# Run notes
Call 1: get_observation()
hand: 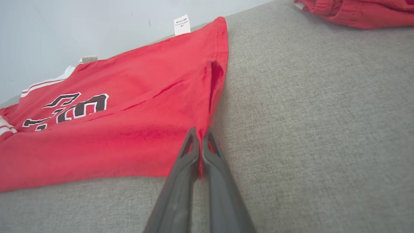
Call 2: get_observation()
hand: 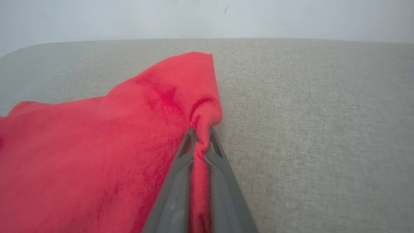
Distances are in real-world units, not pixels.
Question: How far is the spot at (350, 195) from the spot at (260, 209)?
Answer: 5.3cm

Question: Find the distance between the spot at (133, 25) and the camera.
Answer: 48.8cm

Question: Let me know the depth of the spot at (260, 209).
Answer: 9.6cm

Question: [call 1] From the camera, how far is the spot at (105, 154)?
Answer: 15.6cm

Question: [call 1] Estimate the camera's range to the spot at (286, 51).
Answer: 18.9cm

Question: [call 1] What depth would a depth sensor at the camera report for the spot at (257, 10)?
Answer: 31.1cm

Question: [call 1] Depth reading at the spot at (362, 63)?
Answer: 15.0cm

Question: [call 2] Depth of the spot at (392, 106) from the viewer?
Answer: 13.2cm

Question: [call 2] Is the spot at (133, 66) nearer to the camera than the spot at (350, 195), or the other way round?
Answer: the spot at (350, 195)

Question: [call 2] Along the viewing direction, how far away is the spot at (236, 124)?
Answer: 14.0cm

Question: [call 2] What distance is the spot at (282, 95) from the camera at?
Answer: 15.5cm

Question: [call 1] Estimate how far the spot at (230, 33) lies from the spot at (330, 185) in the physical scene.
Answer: 23.6cm

